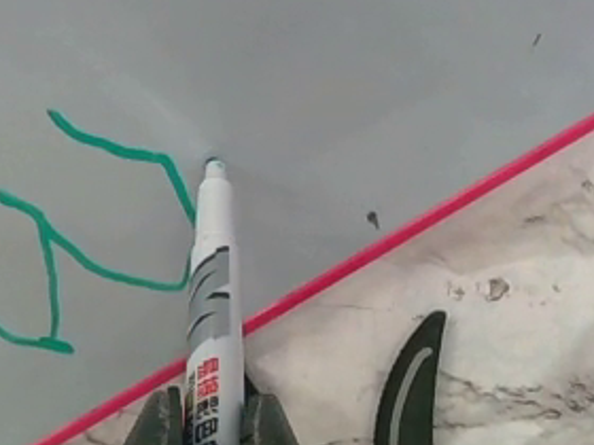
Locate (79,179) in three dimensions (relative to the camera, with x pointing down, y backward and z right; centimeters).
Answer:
(-0.9, -17.9, -4.7)

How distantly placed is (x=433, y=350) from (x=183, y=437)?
0.14 m

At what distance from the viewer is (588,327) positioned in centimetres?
24.9

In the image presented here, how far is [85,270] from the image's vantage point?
198mm

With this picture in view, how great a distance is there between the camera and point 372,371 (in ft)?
0.83

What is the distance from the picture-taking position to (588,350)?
24.7cm

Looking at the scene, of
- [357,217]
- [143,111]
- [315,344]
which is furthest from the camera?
[315,344]

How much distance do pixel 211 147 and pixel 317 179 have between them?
0.103 ft

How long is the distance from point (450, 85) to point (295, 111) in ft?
0.13

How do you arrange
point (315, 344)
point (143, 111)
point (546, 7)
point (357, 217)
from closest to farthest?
1. point (143, 111)
2. point (546, 7)
3. point (357, 217)
4. point (315, 344)

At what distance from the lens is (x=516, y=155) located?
9.11 inches

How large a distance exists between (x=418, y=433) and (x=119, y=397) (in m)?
0.09

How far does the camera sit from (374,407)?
250 millimetres

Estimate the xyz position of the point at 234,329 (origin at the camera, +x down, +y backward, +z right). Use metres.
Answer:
(0.019, -0.149, -0.011)

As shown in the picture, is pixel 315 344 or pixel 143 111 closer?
pixel 143 111

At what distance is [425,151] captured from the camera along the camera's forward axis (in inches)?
8.44

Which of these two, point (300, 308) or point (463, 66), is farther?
point (300, 308)

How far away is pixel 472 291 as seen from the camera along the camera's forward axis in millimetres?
257

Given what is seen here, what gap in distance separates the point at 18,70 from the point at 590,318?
17.7cm

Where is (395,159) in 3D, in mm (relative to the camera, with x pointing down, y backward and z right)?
(-15, -212, 24)

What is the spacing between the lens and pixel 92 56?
0.16m

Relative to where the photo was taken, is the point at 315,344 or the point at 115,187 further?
the point at 315,344
